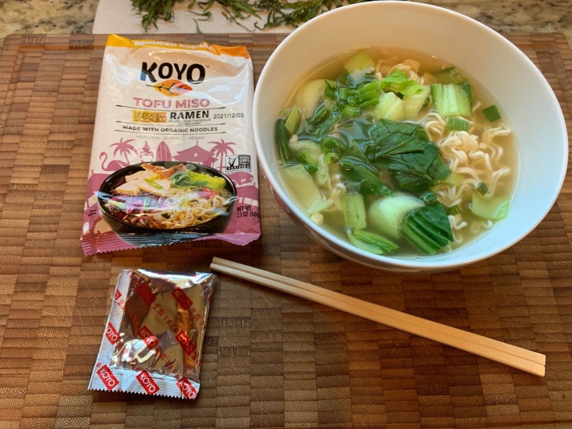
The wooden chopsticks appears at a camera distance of 343 millimetres.
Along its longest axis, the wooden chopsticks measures 211 millimetres.
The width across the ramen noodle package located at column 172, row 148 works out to 112 millimetres.
